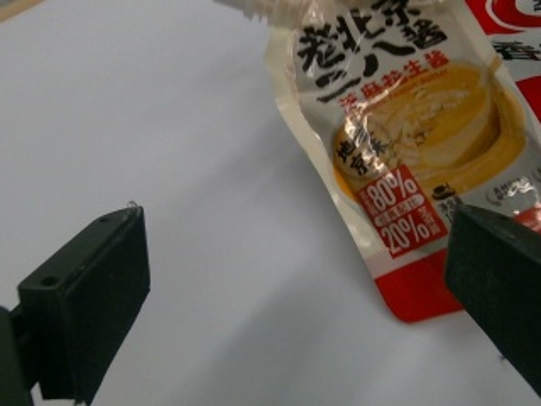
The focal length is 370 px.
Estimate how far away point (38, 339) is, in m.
0.06
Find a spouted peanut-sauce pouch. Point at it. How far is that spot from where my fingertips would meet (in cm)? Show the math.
Where the fingertips would meet: pixel (290, 227), depth: about 11.4 cm
Spouted peanut-sauce pouch: pixel (409, 115), depth: about 14.4 cm
Ahead = object depth - fingertip depth = 14.4 - 11.4 = 3.0 cm
Right of the fingertips: about 5.0 cm
Down from the fingertips: about -4.2 cm
Distance = sqrt(ahead^2 + right^2 + down^2) = sqrt(3.0^2 + 5.0^2 + (-4.2)^2) = 7.2 cm
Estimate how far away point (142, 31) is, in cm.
29.0
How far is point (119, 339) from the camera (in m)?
0.08
